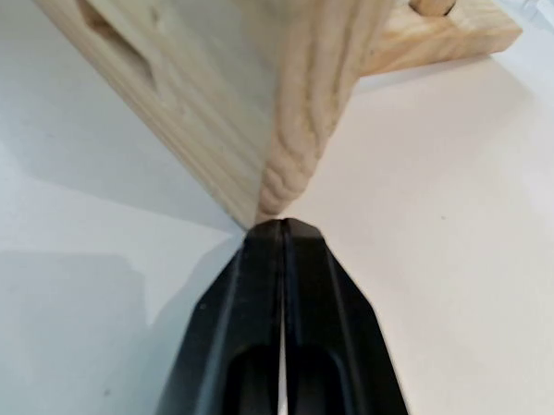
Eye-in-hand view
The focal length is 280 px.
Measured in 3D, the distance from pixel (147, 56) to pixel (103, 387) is nine centimetres.
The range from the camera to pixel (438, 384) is nine centimetres.
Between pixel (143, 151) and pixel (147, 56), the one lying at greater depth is pixel (143, 151).
